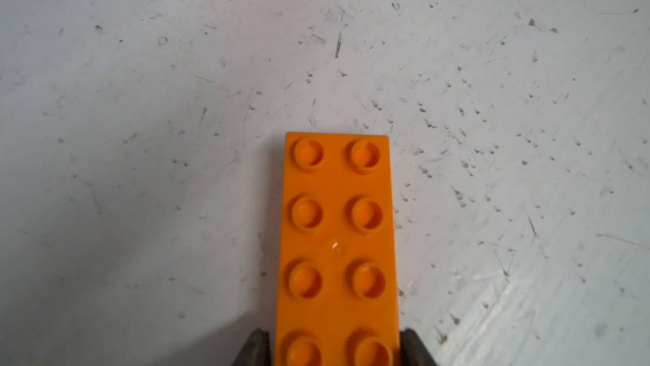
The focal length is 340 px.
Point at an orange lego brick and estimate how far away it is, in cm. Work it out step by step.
Location: (336, 329)
Opposite edges: (279, 264), (395, 264)
Apparent size = 395 - 279 = 116 px
Actual size ≈ 3.1 cm
Depth = focal length · actual size / apparent size = 340 · 3.1 / 116 = 9.1 cm
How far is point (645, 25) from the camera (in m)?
0.151
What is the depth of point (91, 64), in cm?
12.2
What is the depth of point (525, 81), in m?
0.136
